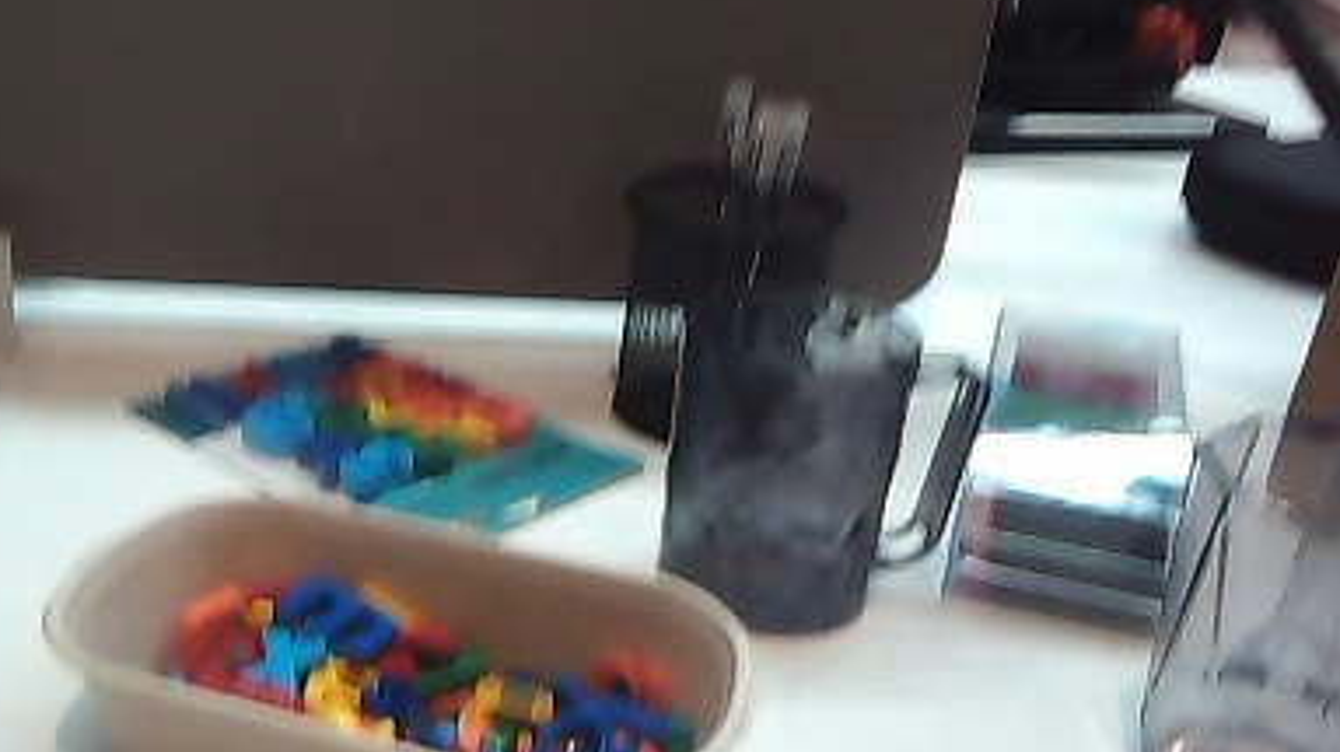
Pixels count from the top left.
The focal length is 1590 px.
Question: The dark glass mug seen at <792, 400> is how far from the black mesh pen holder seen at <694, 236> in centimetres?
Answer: 15.5 centimetres.

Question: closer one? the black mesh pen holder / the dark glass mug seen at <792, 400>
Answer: The dark glass mug.

